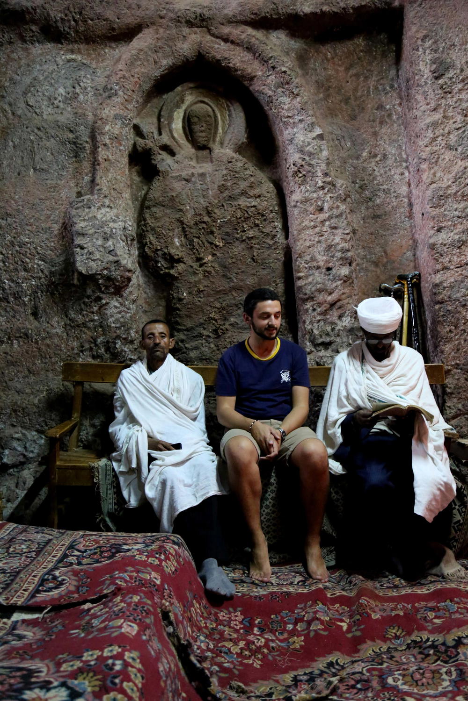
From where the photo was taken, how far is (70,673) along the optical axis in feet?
5.25

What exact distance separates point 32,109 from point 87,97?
472mm

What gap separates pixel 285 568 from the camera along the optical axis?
3.22 metres

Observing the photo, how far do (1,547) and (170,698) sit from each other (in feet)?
3.73

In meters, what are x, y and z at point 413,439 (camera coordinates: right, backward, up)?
(0.99, -3.16, -0.49)

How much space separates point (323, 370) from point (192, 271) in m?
1.44

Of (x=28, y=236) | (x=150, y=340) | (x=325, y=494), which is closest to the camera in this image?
(x=325, y=494)

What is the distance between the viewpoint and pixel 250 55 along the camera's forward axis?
5.00 metres

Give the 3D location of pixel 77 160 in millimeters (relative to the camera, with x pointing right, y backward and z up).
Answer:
(-1310, -4805, 1601)

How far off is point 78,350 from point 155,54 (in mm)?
2639

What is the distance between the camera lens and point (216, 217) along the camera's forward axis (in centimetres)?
486

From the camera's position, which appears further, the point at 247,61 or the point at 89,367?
the point at 247,61

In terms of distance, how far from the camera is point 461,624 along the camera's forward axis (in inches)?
95.5

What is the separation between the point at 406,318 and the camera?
15.1 feet

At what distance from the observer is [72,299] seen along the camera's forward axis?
4.50 metres

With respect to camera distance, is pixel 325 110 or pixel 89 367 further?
pixel 325 110

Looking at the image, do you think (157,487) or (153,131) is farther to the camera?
(153,131)

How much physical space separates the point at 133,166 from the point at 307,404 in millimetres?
2817

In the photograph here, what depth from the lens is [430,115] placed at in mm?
4695

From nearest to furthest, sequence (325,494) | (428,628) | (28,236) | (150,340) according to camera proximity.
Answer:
(428,628) < (325,494) < (150,340) < (28,236)

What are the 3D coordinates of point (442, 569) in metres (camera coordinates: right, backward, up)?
(1.10, -3.02, -1.16)

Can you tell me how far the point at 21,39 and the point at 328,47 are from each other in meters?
2.73

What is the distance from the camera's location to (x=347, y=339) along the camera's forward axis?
14.9 ft
